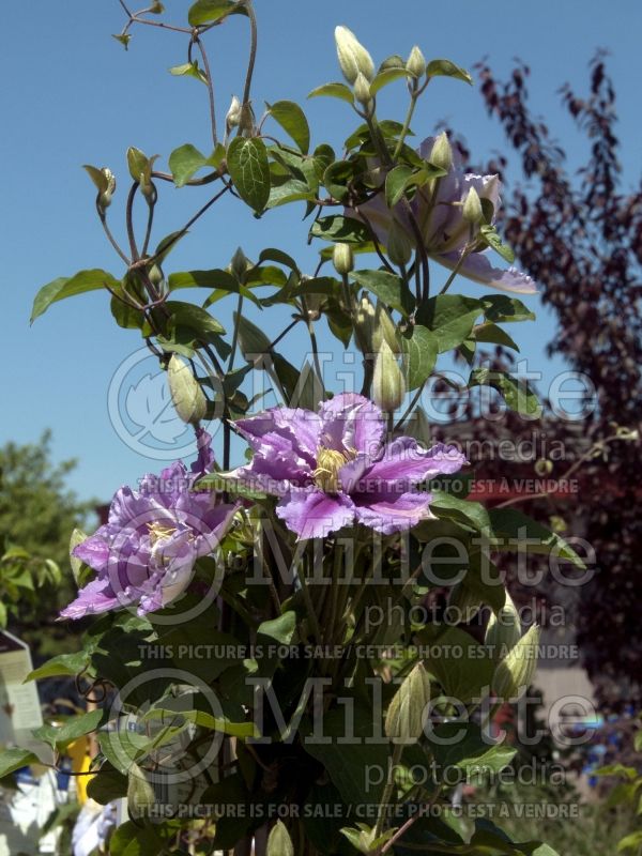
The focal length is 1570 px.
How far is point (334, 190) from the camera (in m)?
0.956
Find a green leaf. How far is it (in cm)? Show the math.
Position in the image: (529, 535)
Opposite edges: (489, 517), (585, 566)
Size in the image = √((585 - 489)² + (566 - 517)²) = 108 px
Physical size ≈ 6.1 cm
Depth = focal length · physical size / size in the image = 1570 · 6.1 / 108 = 88.7 cm
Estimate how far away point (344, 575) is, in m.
0.919
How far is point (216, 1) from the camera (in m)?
0.961
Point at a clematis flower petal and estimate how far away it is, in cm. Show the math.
Position in the image: (490, 272)
Opposite edges: (434, 256), (536, 289)
Size in the image = √((536 - 434)² + (289 - 256)²) = 107 px
Physical size ≈ 6.8 cm
Depth = focal length · physical size / size in the image = 1570 · 6.8 / 107 = 99.8 cm
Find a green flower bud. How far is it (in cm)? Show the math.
Position in the image: (517, 667)
Opposite edges: (500, 698), (538, 627)
Size in the image = √((538 - 500)² + (698 - 627)²) = 81 px
Physical size ≈ 4.7 cm
Depth = focal length · physical size / size in the image = 1570 · 4.7 / 81 = 91.1 cm
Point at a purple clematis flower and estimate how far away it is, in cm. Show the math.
Position in the image: (340, 468)
Opposite edges: (253, 448), (454, 472)
Size in the image = √((454 - 253)² + (472 - 448)²) = 202 px
Physical size ≈ 11.1 cm
Depth = focal length · physical size / size in the image = 1570 · 11.1 / 202 = 86.3 cm
